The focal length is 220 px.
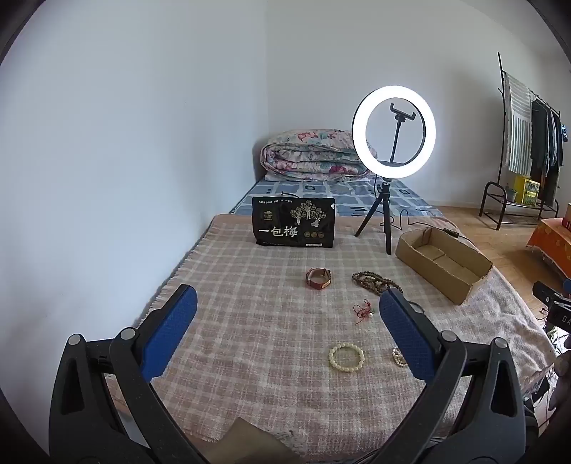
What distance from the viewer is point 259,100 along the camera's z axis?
1.376m

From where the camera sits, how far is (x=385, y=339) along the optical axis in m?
0.332

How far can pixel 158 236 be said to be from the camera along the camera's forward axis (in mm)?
484

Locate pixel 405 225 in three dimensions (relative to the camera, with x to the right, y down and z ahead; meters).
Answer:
(0.445, 0.002, 0.738)

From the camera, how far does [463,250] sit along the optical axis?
18.73 inches

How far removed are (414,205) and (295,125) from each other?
116.7cm

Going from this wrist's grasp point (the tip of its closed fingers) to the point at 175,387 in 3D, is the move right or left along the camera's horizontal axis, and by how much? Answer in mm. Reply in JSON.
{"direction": "left", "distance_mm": 180}

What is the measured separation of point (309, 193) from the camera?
113.8cm

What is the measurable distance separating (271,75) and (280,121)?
1.370 ft

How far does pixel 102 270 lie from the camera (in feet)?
0.974

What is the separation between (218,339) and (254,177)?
46.00 inches

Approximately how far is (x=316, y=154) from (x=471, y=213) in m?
1.734

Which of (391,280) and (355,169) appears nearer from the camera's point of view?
(391,280)

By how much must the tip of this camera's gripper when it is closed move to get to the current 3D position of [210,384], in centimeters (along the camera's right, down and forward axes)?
(-12.0, 21.8, 13.7)

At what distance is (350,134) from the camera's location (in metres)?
1.264

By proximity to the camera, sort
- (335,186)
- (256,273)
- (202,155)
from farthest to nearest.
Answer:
1. (335,186)
2. (202,155)
3. (256,273)

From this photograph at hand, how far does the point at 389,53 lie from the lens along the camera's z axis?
1289 mm

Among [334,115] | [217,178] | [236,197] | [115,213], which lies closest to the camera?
[115,213]

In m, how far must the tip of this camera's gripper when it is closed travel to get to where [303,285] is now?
0.375

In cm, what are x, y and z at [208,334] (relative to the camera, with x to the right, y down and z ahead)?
(-14.7, 20.6, 36.0)

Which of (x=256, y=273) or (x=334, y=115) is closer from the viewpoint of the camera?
(x=256, y=273)

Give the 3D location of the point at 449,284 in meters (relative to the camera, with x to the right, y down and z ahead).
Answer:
(0.366, 0.133, 0.379)

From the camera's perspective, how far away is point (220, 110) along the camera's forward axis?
2.604ft

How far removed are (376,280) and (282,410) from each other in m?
0.350

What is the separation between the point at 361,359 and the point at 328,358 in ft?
0.182

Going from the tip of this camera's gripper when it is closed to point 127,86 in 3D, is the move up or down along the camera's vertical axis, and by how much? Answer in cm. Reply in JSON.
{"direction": "up", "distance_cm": 32.5}

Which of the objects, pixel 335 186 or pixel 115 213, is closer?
pixel 115 213
